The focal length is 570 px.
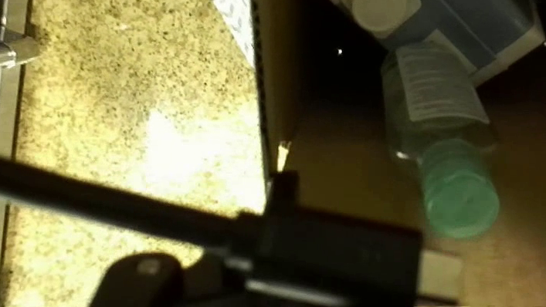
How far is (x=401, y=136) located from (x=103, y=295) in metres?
0.12

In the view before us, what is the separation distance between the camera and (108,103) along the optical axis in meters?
0.54

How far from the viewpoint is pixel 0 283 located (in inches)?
24.96

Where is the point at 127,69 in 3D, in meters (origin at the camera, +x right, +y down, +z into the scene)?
(-0.127, -0.075, 0.521)

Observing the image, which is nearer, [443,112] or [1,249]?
[443,112]

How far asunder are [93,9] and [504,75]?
0.36 m

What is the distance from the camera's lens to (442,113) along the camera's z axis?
195 millimetres

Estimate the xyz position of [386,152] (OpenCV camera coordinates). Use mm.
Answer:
(45, 0, 220)

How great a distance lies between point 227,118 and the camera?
0.51 metres

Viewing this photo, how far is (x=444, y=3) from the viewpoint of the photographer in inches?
9.62

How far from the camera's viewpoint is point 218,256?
0.359ft

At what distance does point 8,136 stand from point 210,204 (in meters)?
0.18

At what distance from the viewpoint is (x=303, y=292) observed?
95 millimetres

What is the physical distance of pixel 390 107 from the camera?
0.725 feet

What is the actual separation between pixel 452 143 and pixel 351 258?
0.10 m

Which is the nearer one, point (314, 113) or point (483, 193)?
point (483, 193)

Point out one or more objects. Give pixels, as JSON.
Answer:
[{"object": "clear bottle", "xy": [417, 126]}]

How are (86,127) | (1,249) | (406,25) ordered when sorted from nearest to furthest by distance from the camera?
(406,25), (86,127), (1,249)
